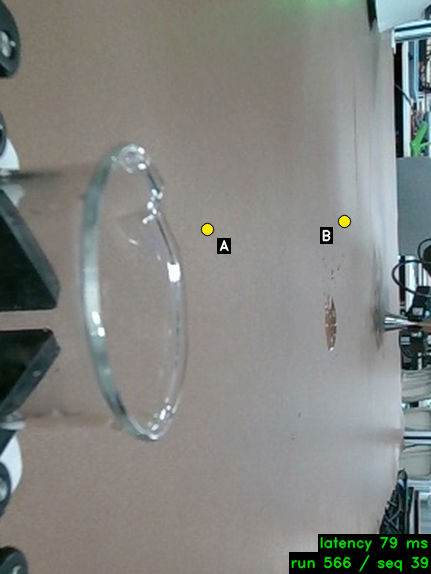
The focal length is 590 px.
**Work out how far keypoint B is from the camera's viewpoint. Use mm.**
I'd estimate 771 mm.

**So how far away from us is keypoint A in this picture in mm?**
Approximately 324 mm.

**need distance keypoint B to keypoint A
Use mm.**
~481 mm

